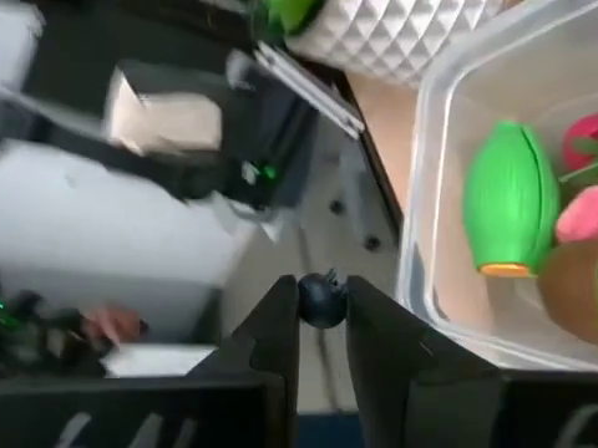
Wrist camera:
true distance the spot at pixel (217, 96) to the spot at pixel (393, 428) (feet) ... 5.6
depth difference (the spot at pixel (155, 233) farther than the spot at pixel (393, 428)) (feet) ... 9.6
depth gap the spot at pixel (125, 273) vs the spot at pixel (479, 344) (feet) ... 10.0
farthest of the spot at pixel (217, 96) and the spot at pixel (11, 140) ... spot at pixel (217, 96)
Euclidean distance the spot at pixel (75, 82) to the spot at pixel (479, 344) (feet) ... 9.7
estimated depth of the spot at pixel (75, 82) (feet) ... 8.3
